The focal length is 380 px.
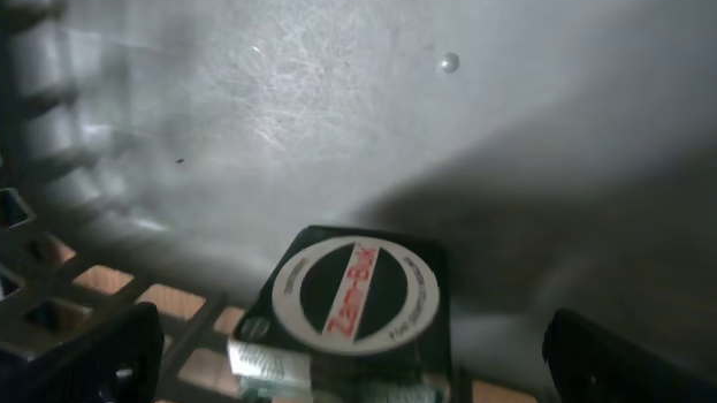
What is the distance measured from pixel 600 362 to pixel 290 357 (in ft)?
0.24

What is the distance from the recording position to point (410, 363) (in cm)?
9.7

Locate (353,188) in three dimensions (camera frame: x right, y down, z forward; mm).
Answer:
(-2, -5, 150)

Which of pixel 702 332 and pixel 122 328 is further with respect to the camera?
pixel 702 332

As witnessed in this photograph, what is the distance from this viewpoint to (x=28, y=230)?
0.17 m

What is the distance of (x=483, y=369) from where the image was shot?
159mm

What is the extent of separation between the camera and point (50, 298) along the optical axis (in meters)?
0.15

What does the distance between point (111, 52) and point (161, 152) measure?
0.146 feet

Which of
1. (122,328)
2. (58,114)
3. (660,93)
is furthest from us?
(58,114)

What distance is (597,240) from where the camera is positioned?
13.6cm

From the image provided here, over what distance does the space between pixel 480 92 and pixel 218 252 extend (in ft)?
0.43

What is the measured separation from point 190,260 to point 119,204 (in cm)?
4.5

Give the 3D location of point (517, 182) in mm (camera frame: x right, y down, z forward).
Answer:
(58, -7, 135)

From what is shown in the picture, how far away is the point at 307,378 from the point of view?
101 millimetres

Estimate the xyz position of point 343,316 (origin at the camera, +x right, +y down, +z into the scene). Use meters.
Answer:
(-0.004, 0.034, 0.110)

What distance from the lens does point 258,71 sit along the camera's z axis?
0.14 m

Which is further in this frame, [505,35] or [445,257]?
[445,257]

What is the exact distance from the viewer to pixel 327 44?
13.4 centimetres

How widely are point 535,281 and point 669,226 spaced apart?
0.05 meters

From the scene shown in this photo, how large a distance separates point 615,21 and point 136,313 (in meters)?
0.15

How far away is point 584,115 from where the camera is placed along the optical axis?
122 mm

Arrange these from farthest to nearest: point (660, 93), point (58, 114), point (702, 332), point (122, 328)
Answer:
1. point (58, 114)
2. point (702, 332)
3. point (660, 93)
4. point (122, 328)

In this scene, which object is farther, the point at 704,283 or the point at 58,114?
the point at 58,114
